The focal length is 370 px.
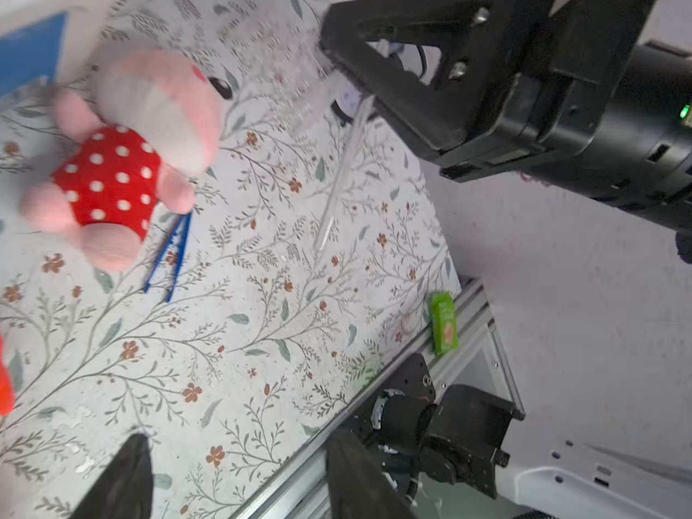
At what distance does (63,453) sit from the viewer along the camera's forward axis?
9.95 inches

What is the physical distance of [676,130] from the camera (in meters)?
0.175

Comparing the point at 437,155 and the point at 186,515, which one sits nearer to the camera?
the point at 437,155

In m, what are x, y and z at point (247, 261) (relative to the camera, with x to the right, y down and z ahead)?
(-0.109, 0.002, 0.393)

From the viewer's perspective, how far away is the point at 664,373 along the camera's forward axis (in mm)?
653

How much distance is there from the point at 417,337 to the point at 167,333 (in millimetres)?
381

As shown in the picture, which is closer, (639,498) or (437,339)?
(639,498)

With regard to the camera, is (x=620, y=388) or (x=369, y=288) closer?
(x=369, y=288)

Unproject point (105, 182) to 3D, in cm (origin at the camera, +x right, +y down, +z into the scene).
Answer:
(-17.7, -5.4, 23.7)

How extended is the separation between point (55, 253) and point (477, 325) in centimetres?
64.3

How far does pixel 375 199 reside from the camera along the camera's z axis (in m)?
0.557

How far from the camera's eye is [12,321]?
23.2 centimetres

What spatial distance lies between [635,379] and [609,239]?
206 mm

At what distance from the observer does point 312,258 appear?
0.460m

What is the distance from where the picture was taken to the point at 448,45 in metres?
0.192

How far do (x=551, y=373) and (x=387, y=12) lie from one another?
0.707 metres

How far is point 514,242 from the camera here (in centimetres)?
68.2

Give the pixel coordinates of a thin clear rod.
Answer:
(336, 190)
